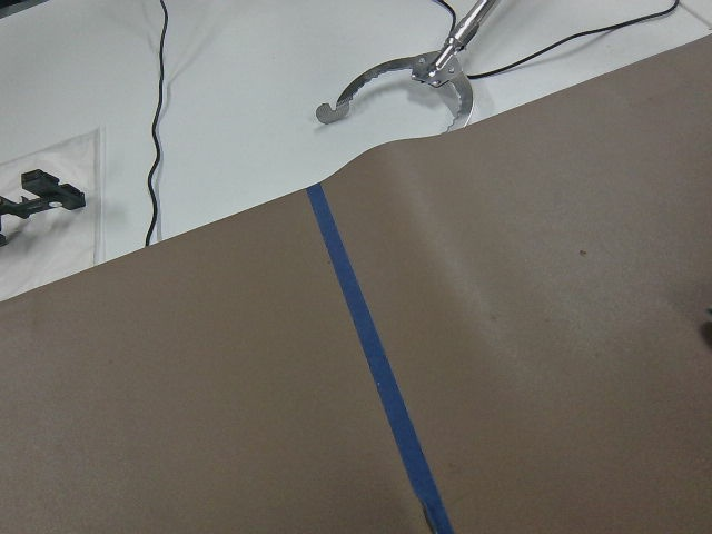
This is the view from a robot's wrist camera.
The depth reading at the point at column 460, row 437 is 9.3 inches.
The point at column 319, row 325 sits 11.1 inches from the camera.
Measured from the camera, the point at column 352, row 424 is 9.8 inches away.
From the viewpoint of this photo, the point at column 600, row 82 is 13.3 inches away.
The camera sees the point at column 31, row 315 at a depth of 12.9 inches.
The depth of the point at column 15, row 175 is 22.8 inches.
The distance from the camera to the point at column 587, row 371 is 9.5 inches.
